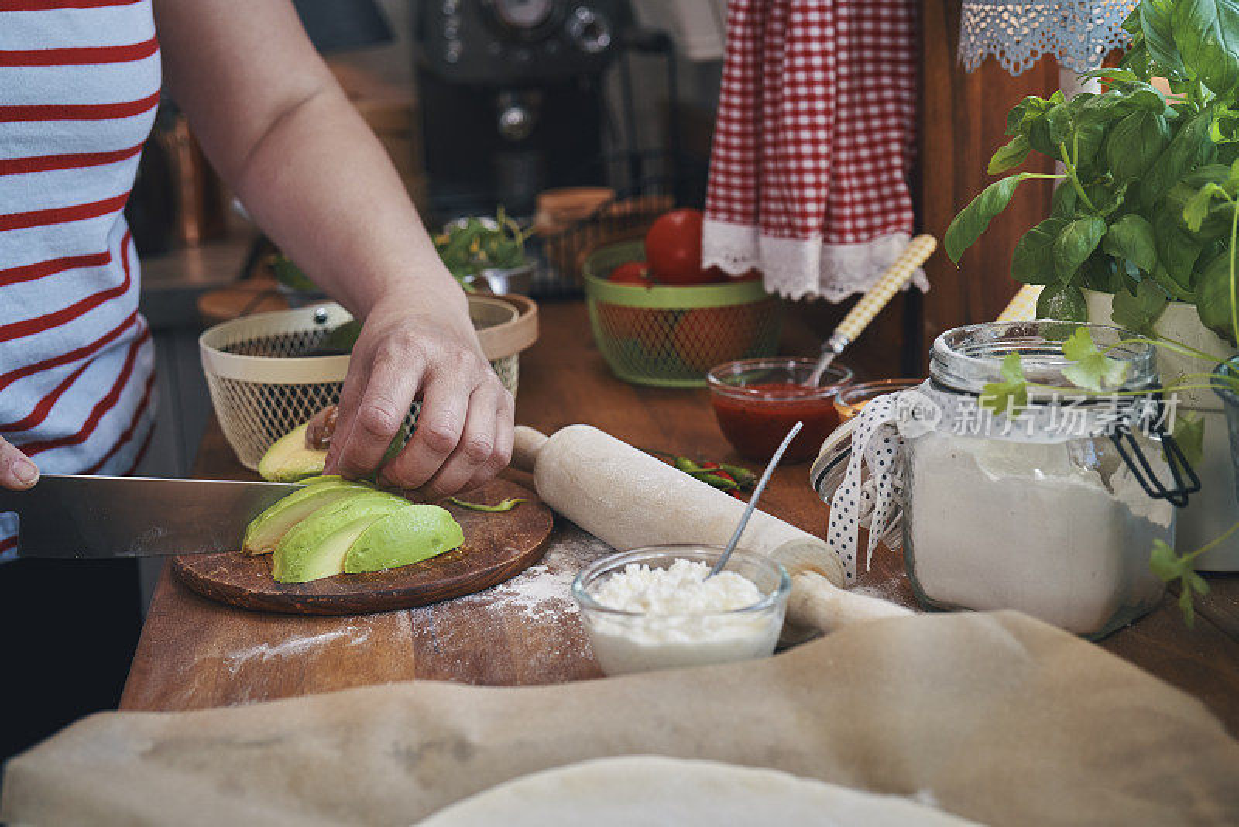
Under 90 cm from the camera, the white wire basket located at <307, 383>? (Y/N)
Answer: N.
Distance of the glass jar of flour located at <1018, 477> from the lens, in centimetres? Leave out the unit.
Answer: 87.8
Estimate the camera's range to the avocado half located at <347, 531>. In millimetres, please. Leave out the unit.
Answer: 1010
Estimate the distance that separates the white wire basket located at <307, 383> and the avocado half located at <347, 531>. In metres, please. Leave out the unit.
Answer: 0.219
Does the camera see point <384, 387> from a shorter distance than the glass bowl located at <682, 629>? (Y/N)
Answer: N.
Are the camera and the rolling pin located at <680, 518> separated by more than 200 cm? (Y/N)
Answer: N.
